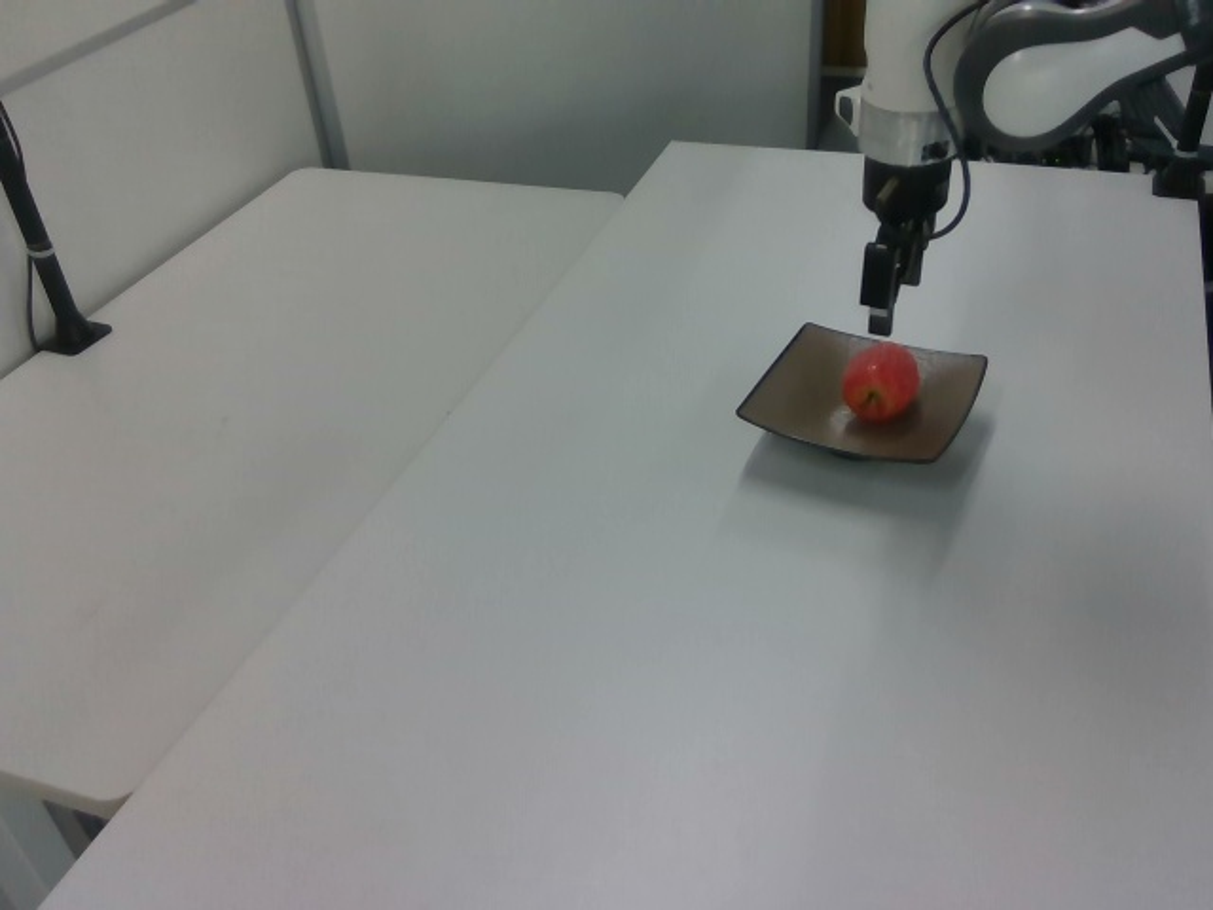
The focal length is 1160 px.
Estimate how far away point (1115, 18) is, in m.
0.790
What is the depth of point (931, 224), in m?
1.114
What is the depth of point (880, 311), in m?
1.065
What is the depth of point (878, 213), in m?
1.021
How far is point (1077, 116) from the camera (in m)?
0.831
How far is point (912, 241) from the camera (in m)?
1.039
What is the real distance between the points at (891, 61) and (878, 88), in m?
0.030
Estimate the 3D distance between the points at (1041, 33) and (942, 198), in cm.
21.7
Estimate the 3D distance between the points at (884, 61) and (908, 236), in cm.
17.1
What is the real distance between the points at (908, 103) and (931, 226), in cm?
20.1
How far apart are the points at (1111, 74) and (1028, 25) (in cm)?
6.7
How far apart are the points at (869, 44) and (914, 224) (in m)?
0.182
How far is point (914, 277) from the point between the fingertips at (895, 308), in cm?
4.5
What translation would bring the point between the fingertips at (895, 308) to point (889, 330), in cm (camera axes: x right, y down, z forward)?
-1.5, 2.6, -4.0
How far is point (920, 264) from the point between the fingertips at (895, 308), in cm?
5.1
